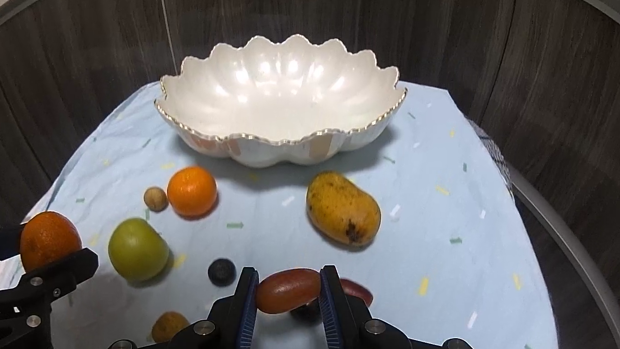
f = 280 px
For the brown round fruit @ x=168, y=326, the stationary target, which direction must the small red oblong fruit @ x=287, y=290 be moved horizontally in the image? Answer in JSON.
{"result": "left"}
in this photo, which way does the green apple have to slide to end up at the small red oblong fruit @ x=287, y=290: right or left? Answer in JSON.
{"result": "right"}
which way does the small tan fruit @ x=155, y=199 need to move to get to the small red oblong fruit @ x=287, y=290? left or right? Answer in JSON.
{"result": "right"}
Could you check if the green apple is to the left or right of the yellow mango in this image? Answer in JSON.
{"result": "left"}
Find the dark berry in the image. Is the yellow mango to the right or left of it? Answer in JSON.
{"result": "right"}
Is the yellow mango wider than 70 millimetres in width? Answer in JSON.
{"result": false}
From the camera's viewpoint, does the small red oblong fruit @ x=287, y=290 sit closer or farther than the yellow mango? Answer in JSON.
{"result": "closer"}
